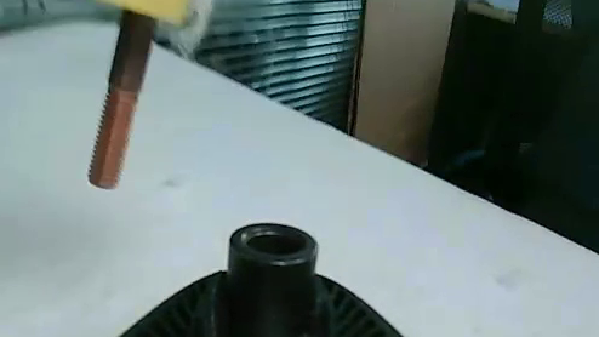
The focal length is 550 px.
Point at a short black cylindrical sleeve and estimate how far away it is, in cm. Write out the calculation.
Pixel: (271, 331)
Endpoints: (227, 309), (313, 318)
Apparent span = √((313 - 227)² + (318 - 309)²) = 86 px
Actual span ≈ 2.0 cm
Distance = focal length · actual span / apparent span = 550 · 2.0 / 86 = 12.8 cm
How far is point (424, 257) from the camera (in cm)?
38.0
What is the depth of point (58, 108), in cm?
49.0
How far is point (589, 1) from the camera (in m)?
0.418
